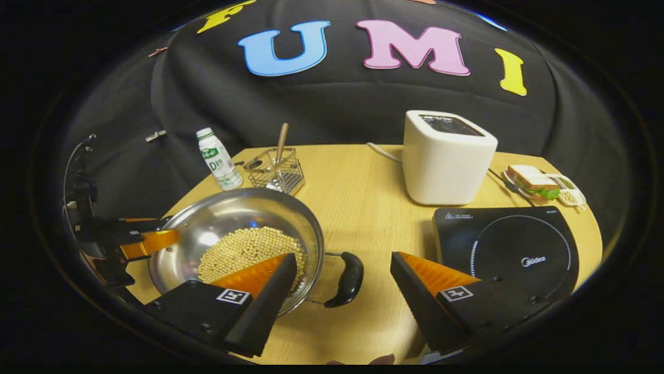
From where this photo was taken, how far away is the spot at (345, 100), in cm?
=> 56.1 cm.
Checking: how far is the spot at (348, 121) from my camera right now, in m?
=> 0.619 m.
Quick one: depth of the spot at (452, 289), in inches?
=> 2.4 in.
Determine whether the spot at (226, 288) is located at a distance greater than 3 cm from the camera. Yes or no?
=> Yes.
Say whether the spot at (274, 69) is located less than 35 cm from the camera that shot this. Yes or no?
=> No.
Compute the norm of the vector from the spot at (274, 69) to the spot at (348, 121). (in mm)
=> 390 mm.
